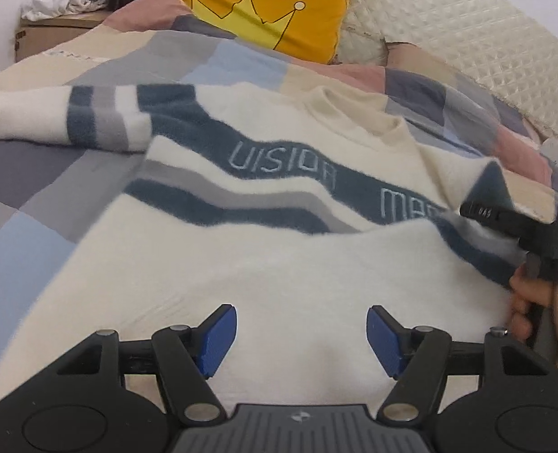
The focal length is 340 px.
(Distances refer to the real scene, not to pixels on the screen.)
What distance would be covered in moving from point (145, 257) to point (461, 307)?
25.7 cm

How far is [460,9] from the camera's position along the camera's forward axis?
33.06 inches

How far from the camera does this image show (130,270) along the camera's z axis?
0.22 m

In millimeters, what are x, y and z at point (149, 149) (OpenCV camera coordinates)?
(-132, -79, 322)

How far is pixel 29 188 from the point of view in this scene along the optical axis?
0.850 feet

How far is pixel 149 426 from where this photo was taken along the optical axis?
54 mm

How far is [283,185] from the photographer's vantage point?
0.32 m

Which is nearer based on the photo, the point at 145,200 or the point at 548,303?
the point at 548,303

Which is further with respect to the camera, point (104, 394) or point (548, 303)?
point (548, 303)

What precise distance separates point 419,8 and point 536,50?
1.556ft

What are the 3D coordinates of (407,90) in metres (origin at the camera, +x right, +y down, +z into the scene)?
(0.315, -0.342, 0.754)

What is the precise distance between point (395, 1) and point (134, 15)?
0.78 meters

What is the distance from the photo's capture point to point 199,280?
0.723 feet

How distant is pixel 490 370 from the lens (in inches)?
2.64

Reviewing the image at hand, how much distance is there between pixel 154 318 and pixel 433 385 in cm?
17.1

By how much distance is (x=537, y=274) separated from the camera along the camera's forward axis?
0.21 metres

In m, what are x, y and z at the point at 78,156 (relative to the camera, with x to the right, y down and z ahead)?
(-0.215, -0.075, 0.313)

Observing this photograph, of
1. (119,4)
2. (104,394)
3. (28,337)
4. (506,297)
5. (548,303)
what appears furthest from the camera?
(119,4)

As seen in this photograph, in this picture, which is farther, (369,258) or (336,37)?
(336,37)

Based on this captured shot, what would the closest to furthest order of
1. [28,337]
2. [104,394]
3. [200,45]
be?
1. [104,394]
2. [28,337]
3. [200,45]

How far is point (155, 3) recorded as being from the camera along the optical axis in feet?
2.29

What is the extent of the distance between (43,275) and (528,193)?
0.95 metres

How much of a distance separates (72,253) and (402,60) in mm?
1005
